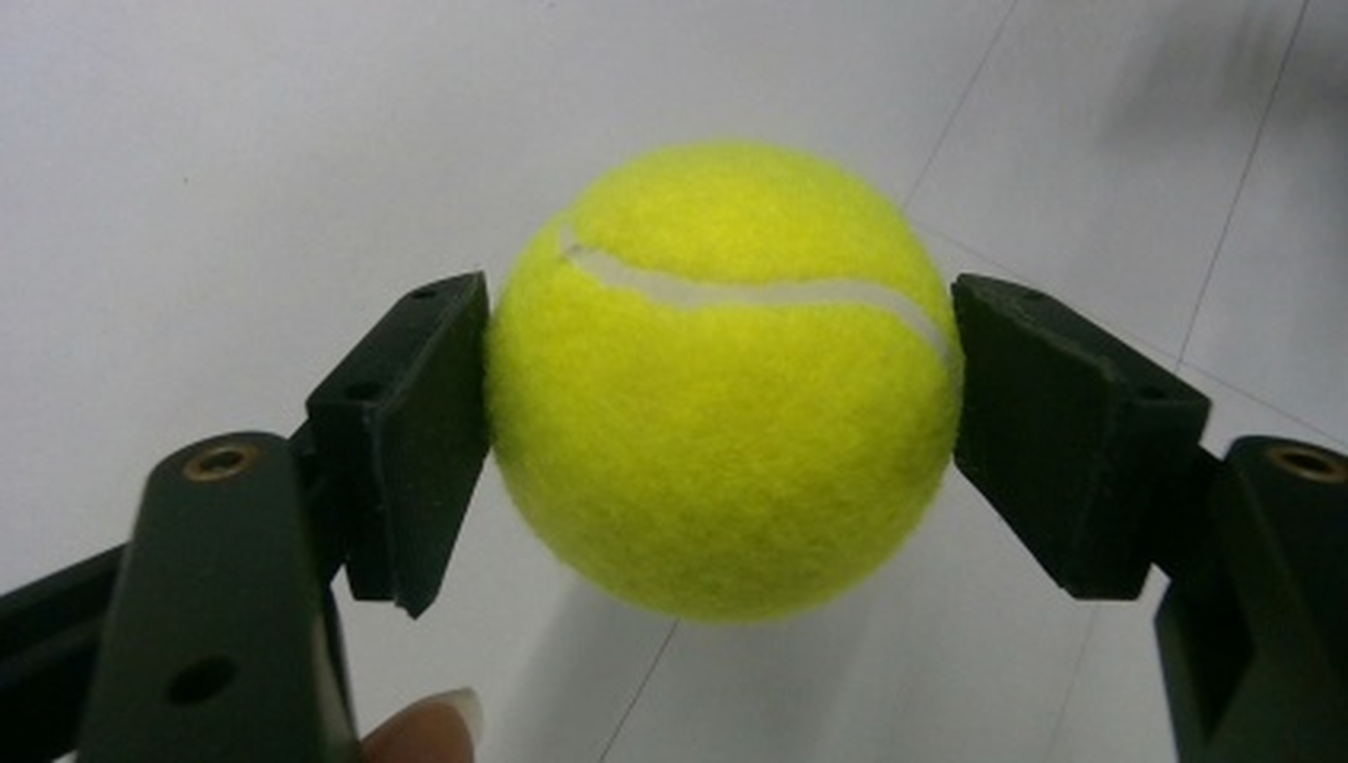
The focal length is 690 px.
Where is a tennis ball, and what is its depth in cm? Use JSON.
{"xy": [726, 360], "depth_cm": 6.4}
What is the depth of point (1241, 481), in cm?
6.6
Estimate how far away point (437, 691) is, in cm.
15.8
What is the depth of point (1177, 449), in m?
0.07
